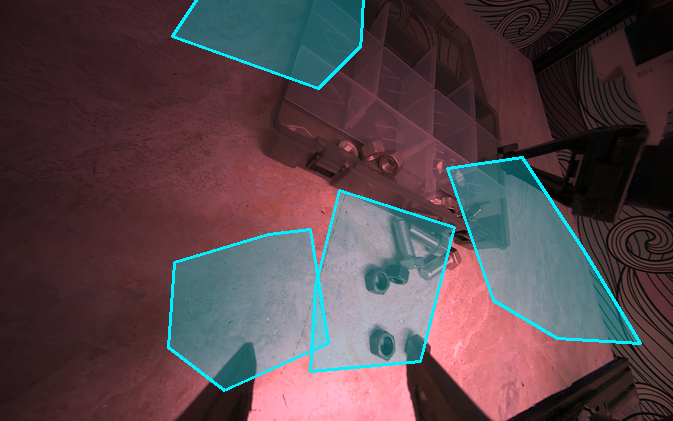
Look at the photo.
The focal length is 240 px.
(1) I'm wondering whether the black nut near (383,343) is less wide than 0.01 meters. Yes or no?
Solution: No.
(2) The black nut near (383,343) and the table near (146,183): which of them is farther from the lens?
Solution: black nut
